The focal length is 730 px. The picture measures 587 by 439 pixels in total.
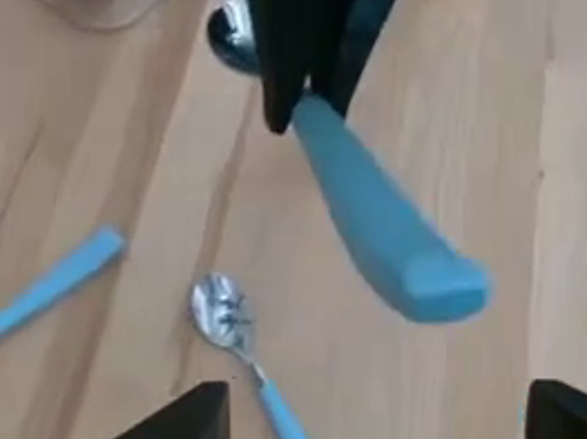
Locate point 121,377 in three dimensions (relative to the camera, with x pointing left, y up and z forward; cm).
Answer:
(9.0, -8.3, 37.2)

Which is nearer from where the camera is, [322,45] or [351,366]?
[322,45]

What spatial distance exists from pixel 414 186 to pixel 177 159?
14.5cm

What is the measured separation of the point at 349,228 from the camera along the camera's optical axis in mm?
124

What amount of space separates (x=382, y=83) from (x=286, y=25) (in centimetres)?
33.1

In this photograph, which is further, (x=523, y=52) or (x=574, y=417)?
(x=523, y=52)

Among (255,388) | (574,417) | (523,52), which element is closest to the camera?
(574,417)

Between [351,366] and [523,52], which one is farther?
[523,52]

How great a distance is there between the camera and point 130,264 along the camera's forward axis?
401 mm

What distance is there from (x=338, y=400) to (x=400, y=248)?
0.285m

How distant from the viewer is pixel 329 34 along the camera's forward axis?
16.7 centimetres

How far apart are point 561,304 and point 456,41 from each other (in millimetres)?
197

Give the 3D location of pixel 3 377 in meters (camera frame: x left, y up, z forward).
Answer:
(0.148, -0.081, 0.365)

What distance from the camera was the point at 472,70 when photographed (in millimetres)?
496

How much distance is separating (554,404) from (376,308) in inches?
12.45

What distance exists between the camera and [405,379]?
0.391 meters

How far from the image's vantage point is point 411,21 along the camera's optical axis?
50.8 cm

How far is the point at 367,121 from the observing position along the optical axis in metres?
0.465

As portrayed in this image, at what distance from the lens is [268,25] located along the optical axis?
0.158 meters

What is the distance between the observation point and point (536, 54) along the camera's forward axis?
1.672ft

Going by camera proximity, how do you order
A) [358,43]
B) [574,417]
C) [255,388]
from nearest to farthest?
[574,417]
[358,43]
[255,388]

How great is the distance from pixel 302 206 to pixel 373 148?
0.063 meters

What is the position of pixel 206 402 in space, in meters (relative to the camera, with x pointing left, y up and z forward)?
(0.011, -0.024, 0.094)
